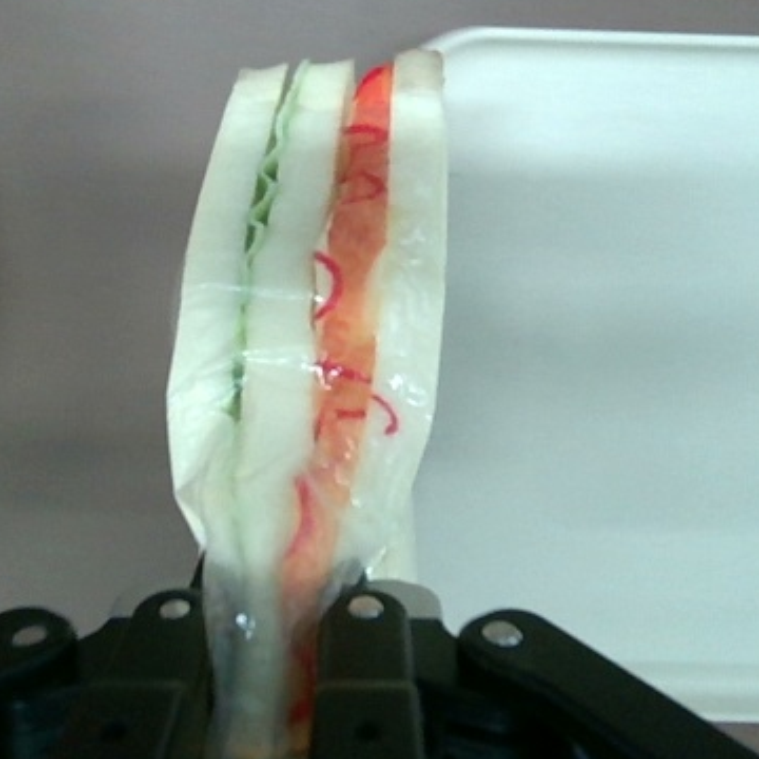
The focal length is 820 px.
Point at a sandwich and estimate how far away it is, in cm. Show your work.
Pixel: (308, 338)
Endpoints: (166, 396), (430, 426)
Span in pixels = sqrt((430 - 166)^2 + (426 - 396)^2) = 266 px
True span ≈ 4.4 cm
Distance from the camera = focal length * true span / span in pixels = 820 * 4.4 / 266 = 13.6 cm
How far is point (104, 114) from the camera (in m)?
0.27
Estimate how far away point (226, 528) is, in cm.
13.1
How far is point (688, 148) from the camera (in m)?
0.27
